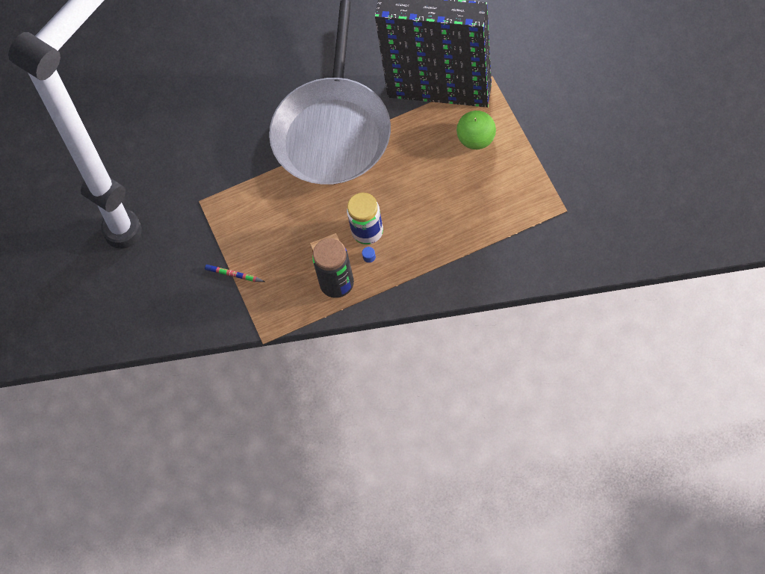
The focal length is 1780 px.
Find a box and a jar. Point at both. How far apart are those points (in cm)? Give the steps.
Box: pixel (435, 50), depth ≈ 336.9 cm
Jar: pixel (364, 218), depth ≈ 333.1 cm
Difference across the image ≈ 34.7 cm
Depth difference = 336.9 - 333.1 = 3.8 cm
Distance = √(difference across the image² + depth difference²) = √(34.7² + 3.8²) = 34.9 cm
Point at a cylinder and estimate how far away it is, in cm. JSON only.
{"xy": [368, 254], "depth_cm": 339.6}
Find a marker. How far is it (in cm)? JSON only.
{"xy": [232, 273], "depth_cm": 341.6}
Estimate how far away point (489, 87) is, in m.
3.520
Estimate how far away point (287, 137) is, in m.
3.538
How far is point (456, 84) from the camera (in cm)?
346.9
